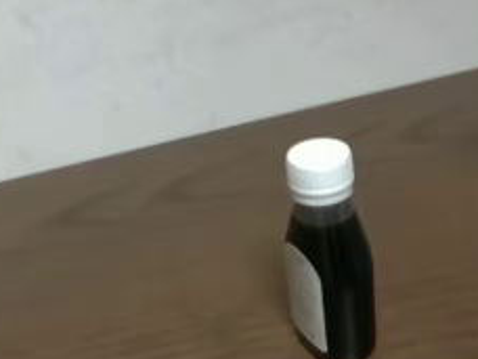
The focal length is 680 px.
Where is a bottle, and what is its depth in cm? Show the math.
Location: (326, 250)
Edge pixels: (285, 254), (369, 250)
Size in pixels = √((369 - 285)² + (254 - 250)²) = 84 px
Actual size ≈ 3.9 cm
Depth = focal length · actual size / size in pixels = 680 · 3.9 / 84 = 31.6 cm
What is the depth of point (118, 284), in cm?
44.4
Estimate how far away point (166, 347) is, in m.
0.382
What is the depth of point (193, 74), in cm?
59.8
